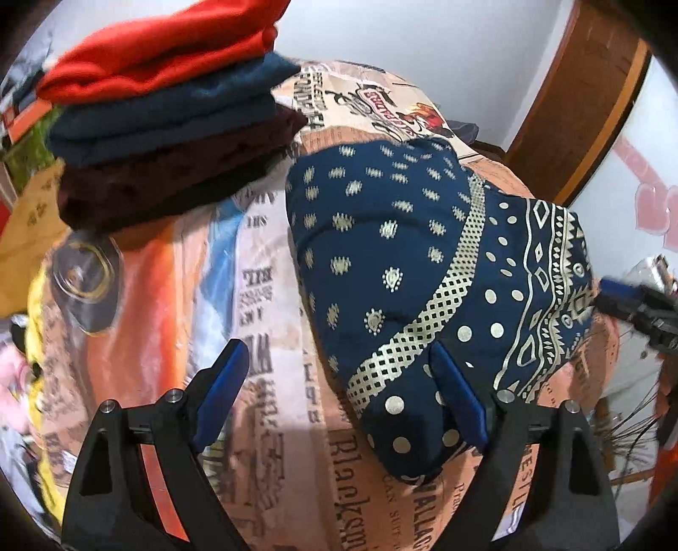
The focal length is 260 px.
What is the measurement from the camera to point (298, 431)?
13.2cm

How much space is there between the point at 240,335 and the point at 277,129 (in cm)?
20.4

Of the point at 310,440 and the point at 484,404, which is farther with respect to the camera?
the point at 310,440

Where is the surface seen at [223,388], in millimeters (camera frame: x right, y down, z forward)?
(-42, 42, 80)

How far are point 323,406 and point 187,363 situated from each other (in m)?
0.125

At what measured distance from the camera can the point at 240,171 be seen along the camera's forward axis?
25.2 cm

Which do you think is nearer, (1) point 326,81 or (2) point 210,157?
(2) point 210,157

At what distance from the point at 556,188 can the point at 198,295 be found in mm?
2104

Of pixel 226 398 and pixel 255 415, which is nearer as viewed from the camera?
pixel 226 398

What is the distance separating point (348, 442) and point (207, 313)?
0.149 meters

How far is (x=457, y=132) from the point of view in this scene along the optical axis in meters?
1.319

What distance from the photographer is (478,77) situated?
1.221m

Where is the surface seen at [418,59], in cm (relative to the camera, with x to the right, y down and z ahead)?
(46.4, -127.5, 111.4)

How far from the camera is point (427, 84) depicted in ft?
4.191

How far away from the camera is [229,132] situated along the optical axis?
0.185 metres

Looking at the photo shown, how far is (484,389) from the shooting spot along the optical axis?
72 millimetres

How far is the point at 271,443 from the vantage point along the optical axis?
13.0 cm

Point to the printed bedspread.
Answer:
(263, 297)
